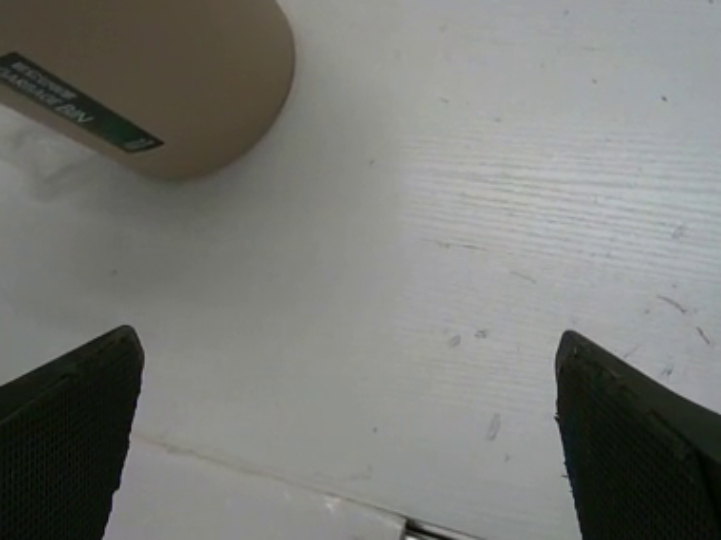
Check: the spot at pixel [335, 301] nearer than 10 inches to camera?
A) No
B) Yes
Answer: A
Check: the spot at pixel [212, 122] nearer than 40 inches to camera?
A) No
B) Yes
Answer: B
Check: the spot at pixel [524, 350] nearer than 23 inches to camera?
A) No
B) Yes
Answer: B
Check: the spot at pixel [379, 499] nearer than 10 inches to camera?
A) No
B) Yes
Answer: A
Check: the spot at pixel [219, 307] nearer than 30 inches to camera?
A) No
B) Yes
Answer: B
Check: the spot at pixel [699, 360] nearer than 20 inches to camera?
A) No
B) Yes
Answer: B
